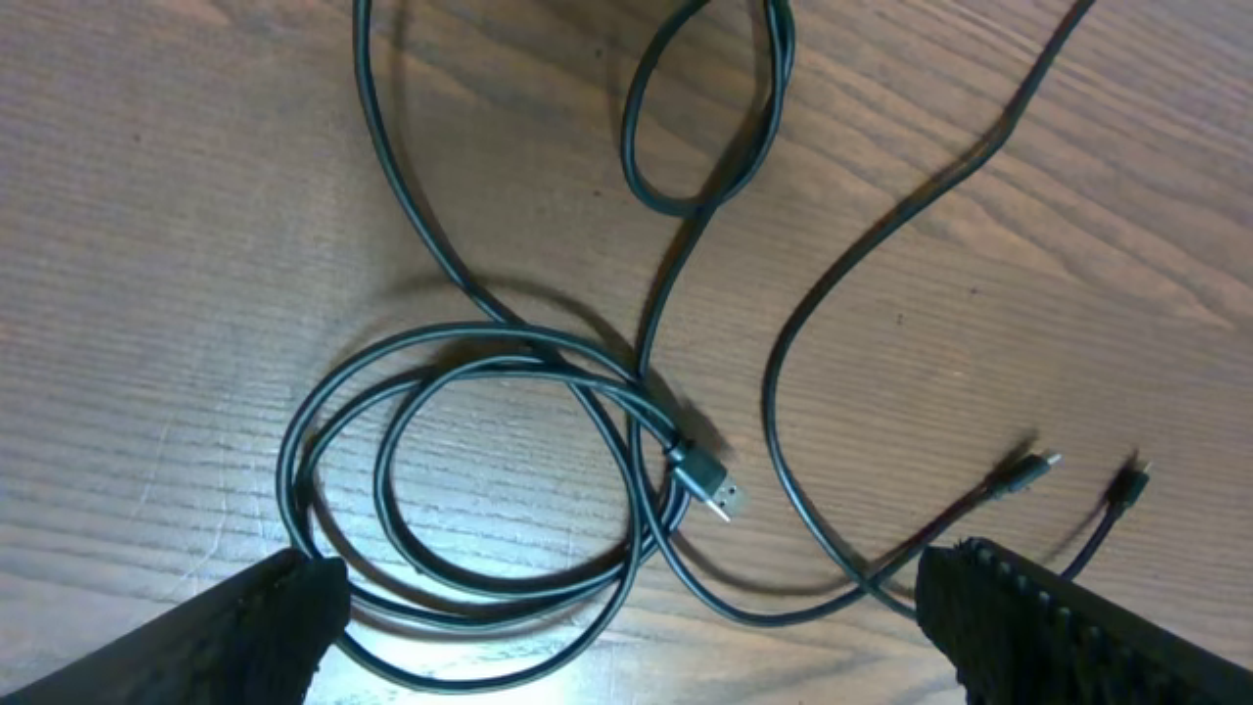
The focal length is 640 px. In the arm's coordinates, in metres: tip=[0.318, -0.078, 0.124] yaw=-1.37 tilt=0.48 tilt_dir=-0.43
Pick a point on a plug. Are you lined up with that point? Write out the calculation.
Plug: pixel (709, 480)
Where the gripper would land: (516, 419)
Error right in the picture ≈ 0.069 m
Error up in the picture ≈ -0.023 m
Picture right, in the arm's axes = (cos(yaw), sin(yaw)) = (cos(-1.37), sin(-1.37)) = (0.199, -0.980)
Picture up, in the arm's axes = (-sin(yaw), cos(yaw)) = (0.980, 0.199)
Move = error right × picture right + error up × picture up = 0.069 × (0.199, -0.980) + (-0.023) × (0.980, 0.199) = (-0.009, -0.072) m
Target = tip + move = (0.318, -0.078) + (-0.009, -0.072) = (0.309, -0.150) m
Length of the move = √((-0.009)² + (-0.072)²) = 0.073 m
Lined up (within 0.02 m)? 0.073 ≥ 0.02, so no
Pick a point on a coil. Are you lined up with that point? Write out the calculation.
Coil: pixel (470, 488)
Where the gripper would land: (516, 419)
Error right in the picture ≈ -0.015 m
Error up in the picture ≈ -0.023 m
Picture right, in the arm's axes = (cos(yaw), sin(yaw)) = (cos(-1.37), sin(-1.37)) = (0.199, -0.980)
Picture up, in the arm's axes = (-sin(yaw), cos(yaw)) = (0.980, 0.199)
Move = error right × picture right + error up × picture up = -0.015 × (0.199, -0.980) + (-0.023) × (0.980, 0.199) = (-0.026, 0.010) m
Target = tip + move = (0.318, -0.078) + (-0.026, 0.010) = (0.292, -0.068) m
Length of the move = √((-0.026)² + 0.010²) = 0.028 m
Lined up (within 0.02 m)? 0.028 ≥ 0.02, so no
